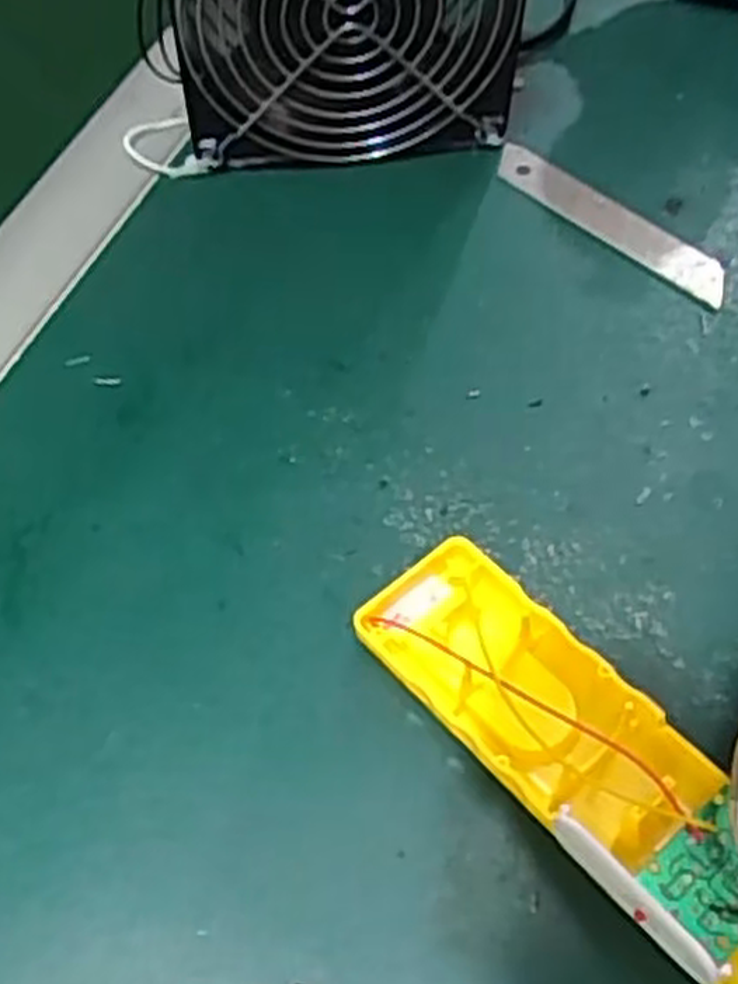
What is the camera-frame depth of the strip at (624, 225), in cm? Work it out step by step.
Opposite edges: (500, 154), (724, 293)
Real span parallel to the image plane ≈ 9.7 cm
Span in pixels = √((724 - 500)² + (293 - 154)²) = 264 px
Focal length ≈ 1030 px
Depth = focal length × real span / span in pixels = 1030 × 9.7 / 264 = 37.8 cm
